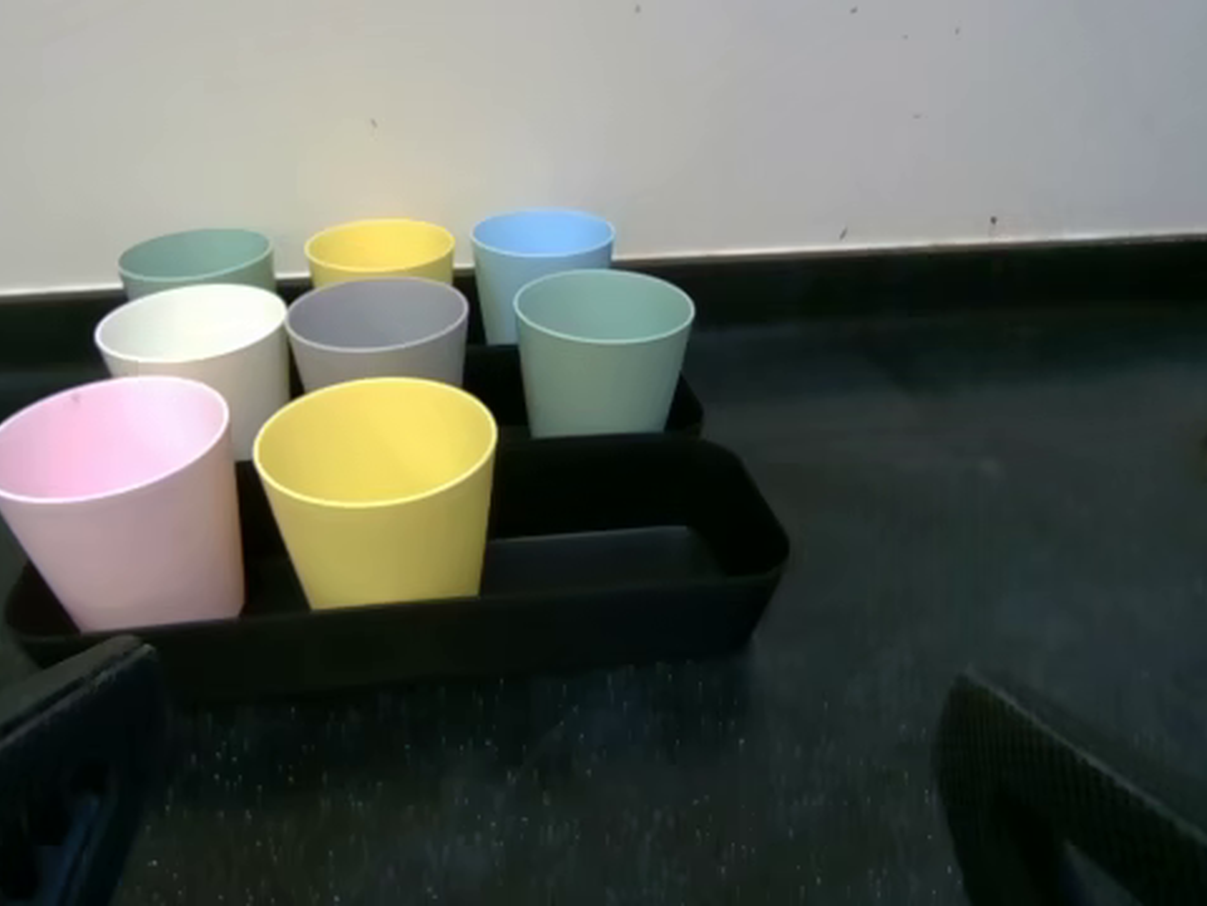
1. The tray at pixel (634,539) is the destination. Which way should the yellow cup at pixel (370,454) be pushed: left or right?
Right.
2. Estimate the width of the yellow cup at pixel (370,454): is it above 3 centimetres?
Yes.
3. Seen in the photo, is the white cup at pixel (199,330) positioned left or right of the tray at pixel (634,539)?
Left.
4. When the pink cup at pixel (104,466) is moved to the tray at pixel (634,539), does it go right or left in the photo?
Right.
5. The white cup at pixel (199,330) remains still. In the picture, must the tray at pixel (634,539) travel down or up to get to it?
Up.
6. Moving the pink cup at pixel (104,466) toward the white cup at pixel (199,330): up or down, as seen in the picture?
Up.
